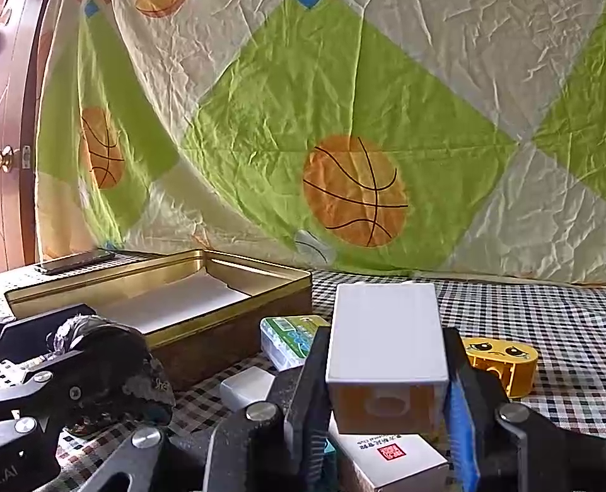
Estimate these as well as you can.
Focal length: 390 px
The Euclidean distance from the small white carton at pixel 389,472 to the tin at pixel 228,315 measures 18.6 centimetres.
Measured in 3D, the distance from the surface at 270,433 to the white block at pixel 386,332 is 4.3 centimetres.
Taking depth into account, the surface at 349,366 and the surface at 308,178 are 47.9 centimetres apart.
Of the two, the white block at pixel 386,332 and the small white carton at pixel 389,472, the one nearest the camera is the white block.
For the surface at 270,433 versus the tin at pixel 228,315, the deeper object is the tin at pixel 228,315.
